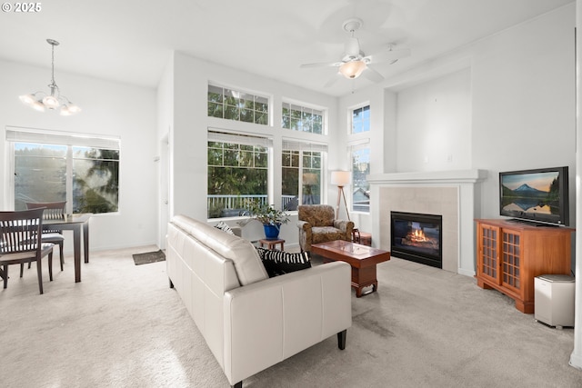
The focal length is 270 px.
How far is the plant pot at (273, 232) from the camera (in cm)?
459.4
